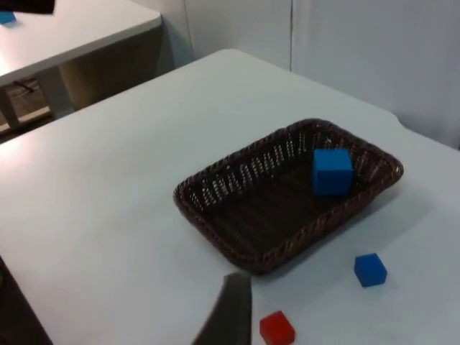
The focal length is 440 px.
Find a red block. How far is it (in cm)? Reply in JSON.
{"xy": [277, 330], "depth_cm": 48.6}
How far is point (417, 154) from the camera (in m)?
0.739
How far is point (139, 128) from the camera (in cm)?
86.3
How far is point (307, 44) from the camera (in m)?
0.916
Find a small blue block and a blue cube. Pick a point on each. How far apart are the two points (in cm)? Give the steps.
Small blue block: at (369, 269), depth ~ 53.7 cm
Blue cube: at (333, 168), depth ~ 62.2 cm
Offset in the image plane ~ 12.8 cm
Depth offset = 62.2 - 53.7 = 8.5 cm
Straight-line distance = sqrt(offset in the image plane**2 + depth offset**2) = sqrt(12.8**2 + 8.5**2) = 15.4 cm
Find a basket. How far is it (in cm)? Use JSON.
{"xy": [251, 203], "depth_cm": 66.4}
